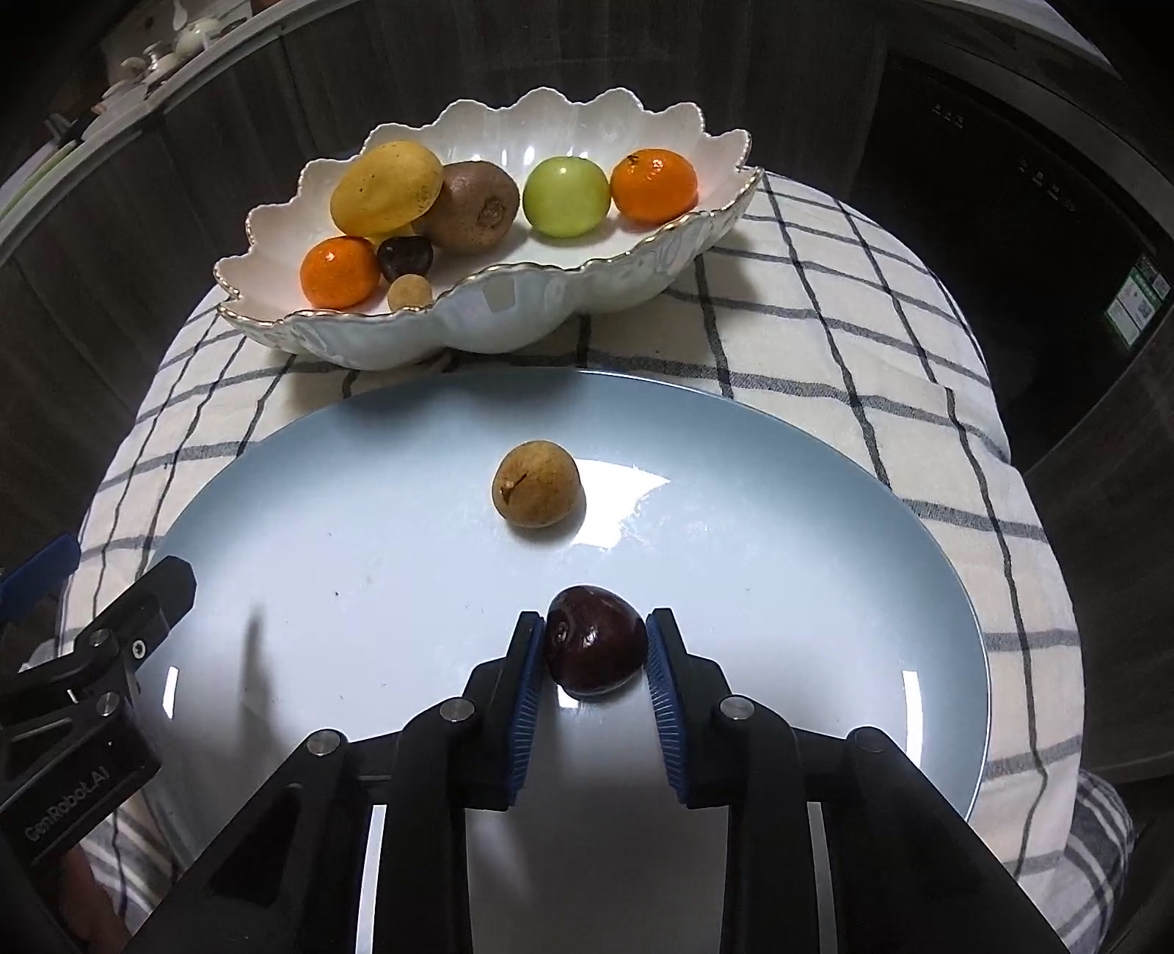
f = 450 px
Question: The small brown fruit @ (538, 485) width?
Answer: 2.7 cm.

Question: Nearer to camera: the green fruit @ (566, 197), or the small brown fruit @ (538, 485)?
Answer: The small brown fruit.

Question: What depth would a depth sensor at the camera report for the mango?
Answer: 15.3 cm.

Question: Please tell me whether the kiwi or the white wavy bowl is farther from the camera.
Answer: The kiwi.

Question: In the actual world, the dark cherry @ (595, 641) is how far from the mango @ (387, 186)?
Answer: 20.8 cm.

Question: I'm trying to tell which is farther from the camera, the blue plate or the dark cherry.
Answer: The blue plate.

